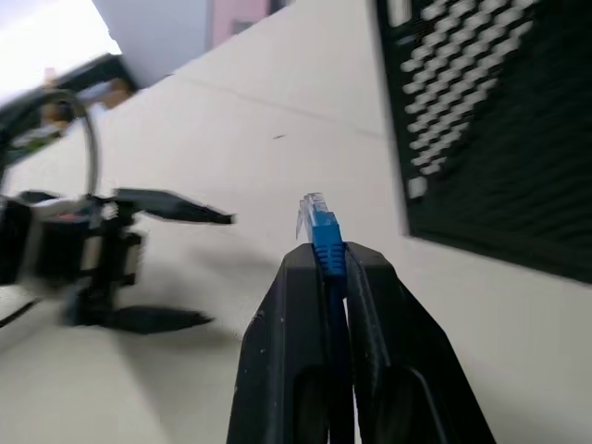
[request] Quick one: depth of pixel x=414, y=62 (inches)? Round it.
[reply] Looks like 6 in.
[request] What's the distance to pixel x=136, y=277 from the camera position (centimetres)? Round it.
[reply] 23 cm from the camera.
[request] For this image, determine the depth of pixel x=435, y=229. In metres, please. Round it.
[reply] 0.24 m or so.
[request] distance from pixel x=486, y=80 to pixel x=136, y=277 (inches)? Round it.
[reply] 9 in or so.
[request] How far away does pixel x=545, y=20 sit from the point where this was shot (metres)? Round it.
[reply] About 0.13 m.
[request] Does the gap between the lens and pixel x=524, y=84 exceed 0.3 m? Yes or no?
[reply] No.
